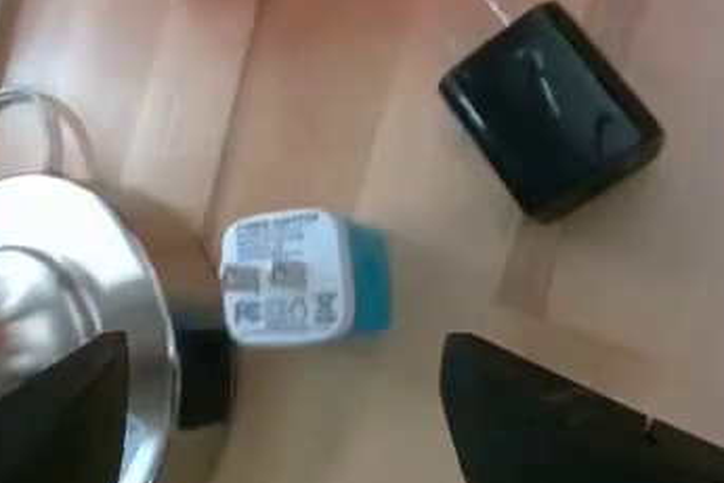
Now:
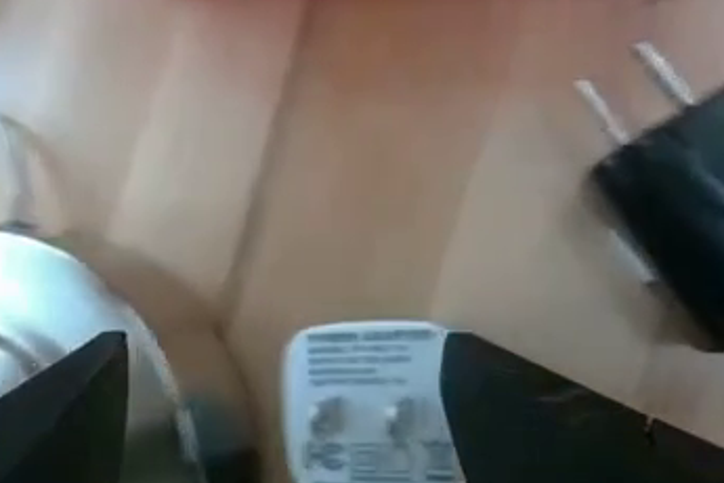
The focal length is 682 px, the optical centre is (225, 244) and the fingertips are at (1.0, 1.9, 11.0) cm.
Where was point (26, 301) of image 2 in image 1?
[59, 230]
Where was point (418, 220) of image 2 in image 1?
[344, 144]
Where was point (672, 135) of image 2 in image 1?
[486, 56]
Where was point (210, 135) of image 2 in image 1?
[194, 93]
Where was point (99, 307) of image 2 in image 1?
[109, 229]
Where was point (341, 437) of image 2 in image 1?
[259, 297]
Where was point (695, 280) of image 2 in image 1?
[510, 165]
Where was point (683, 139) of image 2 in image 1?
[494, 58]
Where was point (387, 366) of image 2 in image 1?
[289, 242]
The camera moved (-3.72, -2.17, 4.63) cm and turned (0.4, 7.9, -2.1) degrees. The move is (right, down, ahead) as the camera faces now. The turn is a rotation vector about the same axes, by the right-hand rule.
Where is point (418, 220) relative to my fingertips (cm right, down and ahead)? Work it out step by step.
Match in image 1: (344, 144)
Lens distortion: small
Corrected for the turn = (344, 144) rotated by (-0.4, -7.9, 2.1) degrees = (252, 153)
Disparity in x = 252 - 418 = -166 px
Pixels from centre = 252 - 225 = 27 px
Depth = (focal length × move right - pixels from centre × move ahead) / disparity = (682 × (-3.72) - 27 × 4.63) / (-166) = (-2537.04 - 125.01) / (-166) = -2662.05 / (-166) = 16.0 cm
Right of the camera = (x - centre x) × depth / focal length = (418 - 225) × 16.0 / 682 = 4.5 cm
Down from the camera = (y - centre y) × depth / focal length = (220 - 244) × 16.0 / 682 = -0.6 cm
Offset = (right, down, depth) - fingertips = (4.5, -0.6, 16.0) - (1.0, 1.9, 11.0) = (3.5, -2.5, 5.0) cm
Between the fingers? no
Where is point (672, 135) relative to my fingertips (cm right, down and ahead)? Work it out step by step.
Match in image 1: (486, 56)
Lens distortion: small
Corrected for the turn = (486, 56) rotated by (-0.4, -7.9, 2.1) degrees = (389, 76)
Disparity in x = 389 - 672 = -283 px
Pixels from centre = 389 - 225 = 164 px
Depth = (focal length × move right - pixels from centre × move ahead) / disparity = (682 × (-3.72) - 164 × 4.63) / (-283) = (-2537.04 - 759.32) / (-283) = -3296.36 / (-283) = 11.6 cm
Right of the camera = (x - centre x) × depth / focal length = (672 - 225) × 11.6 / 682 = 7.6 cm
Down from the camera = (y - centre y) × depth / focal length = (135 - 244) × 11.6 / 682 = -1.9 cm
Offset = (right, down, depth) - fingertips = (7.6, -1.9, 11.6) - (1.0, 1.9, 11.0) = (6.6, -3.8, 0.6) cm
Between the fingers? no
